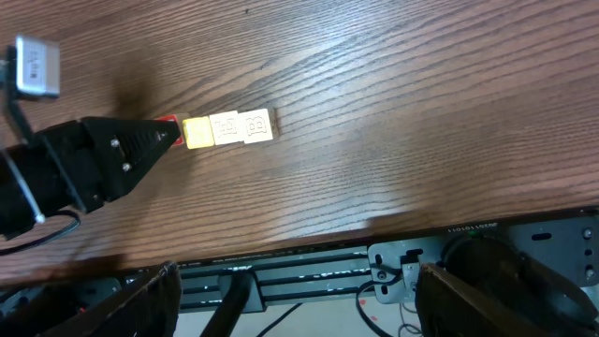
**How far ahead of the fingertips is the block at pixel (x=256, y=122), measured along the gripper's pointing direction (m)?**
0.21 m from the fingertips.

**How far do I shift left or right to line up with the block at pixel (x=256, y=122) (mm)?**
Roughly 40 mm to the left for the block at pixel (x=256, y=122).

